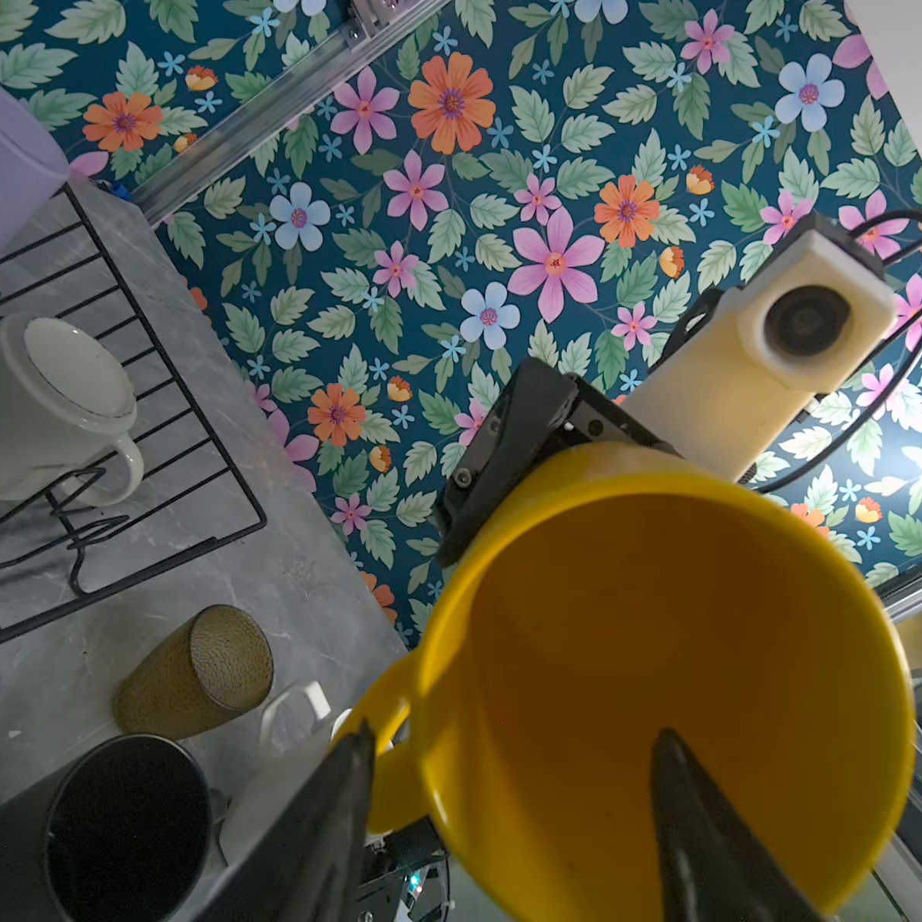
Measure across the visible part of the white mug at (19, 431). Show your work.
Real size ≈ 10.6 cm
Edge pixels: (15, 501), (28, 317)
Size in pixels = √((28 − 15)² + (501 − 317)²) = 184 px
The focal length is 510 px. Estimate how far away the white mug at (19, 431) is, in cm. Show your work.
Depth = focal length × real size ÷ size in pixels = 510 × 10.6 ÷ 184 = 29.4 cm
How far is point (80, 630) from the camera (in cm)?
35.4
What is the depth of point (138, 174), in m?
0.69
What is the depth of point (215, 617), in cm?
36.2
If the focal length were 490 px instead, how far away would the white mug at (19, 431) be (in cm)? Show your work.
Depth = focal length × real size ÷ size in pixels = 490 × 10.6 ÷ 184 = 28.2 cm
